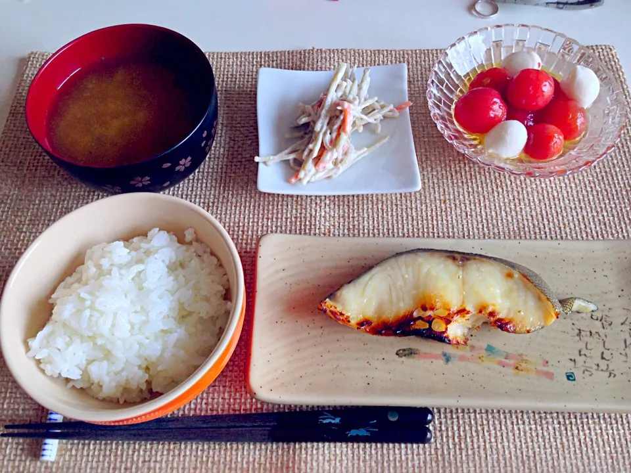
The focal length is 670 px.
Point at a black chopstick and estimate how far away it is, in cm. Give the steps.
Location: (261, 420)
Edges: (4, 426), (432, 413)
Apparent size = √((432 - 4)² + (426 - 413)²) = 428 px
True size ≈ 21.8 cm
Depth = focal length · true size / apparent size = 670 · 21.8 / 428 = 34.1 cm
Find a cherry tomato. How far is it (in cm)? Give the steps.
Location: (480, 110)
Edges: (454, 117), (503, 102)
Apparent size = √((503 - 454)² + (117 - 102)²) = 51 px
True size ≈ 3.1 cm
Depth = focal length · true size / apparent size = 670 · 3.1 / 51 = 40.7 cm
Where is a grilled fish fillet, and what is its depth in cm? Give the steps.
Location: (446, 296)
Edges: (318, 304), (594, 304)
Apparent size = 594 - 318 = 276 px
True size ≈ 14.5 cm
Depth = focal length · true size / apparent size = 670 · 14.5 / 276 = 35.2 cm
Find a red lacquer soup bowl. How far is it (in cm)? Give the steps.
Location: (121, 52)
Edges: (32, 81), (216, 125)
Apparent size = √((216 - 32)² + (125 - 81)²) = 189 px
True size ≈ 10.9 cm
Depth = focal length · true size / apparent size = 670 · 10.9 / 189 = 38.6 cm
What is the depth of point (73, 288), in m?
0.339
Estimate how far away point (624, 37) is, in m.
0.489
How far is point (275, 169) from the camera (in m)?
0.409
